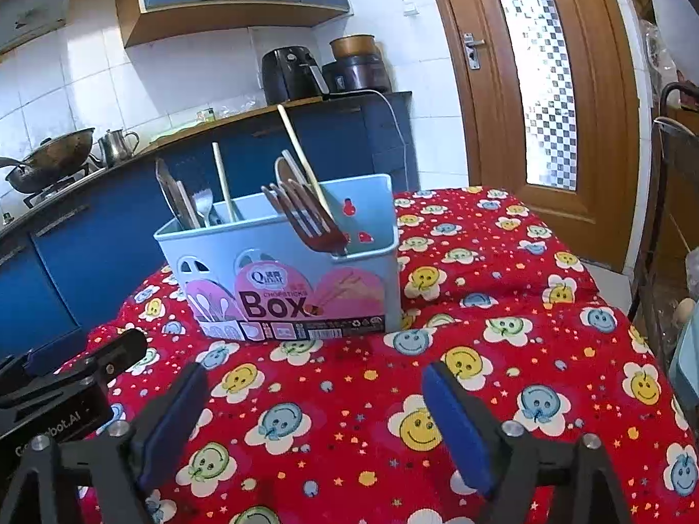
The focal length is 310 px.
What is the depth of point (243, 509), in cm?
13.3
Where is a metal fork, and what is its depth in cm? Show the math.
Position in the image: (314, 225)
Endpoints: (293, 228), (322, 206)
Size in the image = √((322 - 293)² + (228 - 206)²) = 36 px
Real size ≈ 2.1 cm
Depth = focal length × real size / size in the image = 310 × 2.1 / 36 = 18.1 cm
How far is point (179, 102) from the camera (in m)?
1.081
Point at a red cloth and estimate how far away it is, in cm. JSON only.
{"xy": [328, 502], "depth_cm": 12.9}
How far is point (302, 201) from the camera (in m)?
0.172
